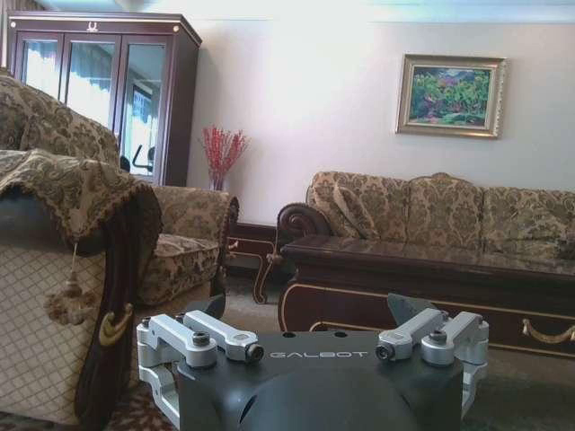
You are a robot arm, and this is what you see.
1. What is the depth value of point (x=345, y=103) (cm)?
~286.1 cm.
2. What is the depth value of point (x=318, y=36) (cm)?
~289.5 cm.
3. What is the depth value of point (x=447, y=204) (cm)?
~247.3 cm.
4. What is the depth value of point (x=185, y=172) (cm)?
~298.8 cm.
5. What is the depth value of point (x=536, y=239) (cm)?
~220.0 cm.
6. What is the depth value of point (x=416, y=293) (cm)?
~84.5 cm.
